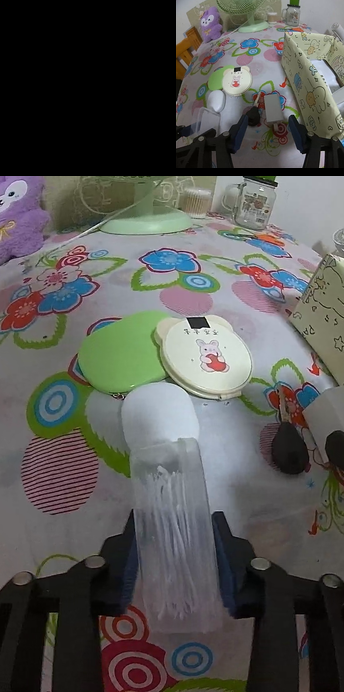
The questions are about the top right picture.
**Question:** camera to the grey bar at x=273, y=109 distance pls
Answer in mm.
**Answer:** 137mm or so.

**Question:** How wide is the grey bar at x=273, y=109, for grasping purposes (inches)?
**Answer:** Around 1.0in, I'd say.

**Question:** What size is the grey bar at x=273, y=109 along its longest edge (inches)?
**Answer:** I'd guess 1.9in.

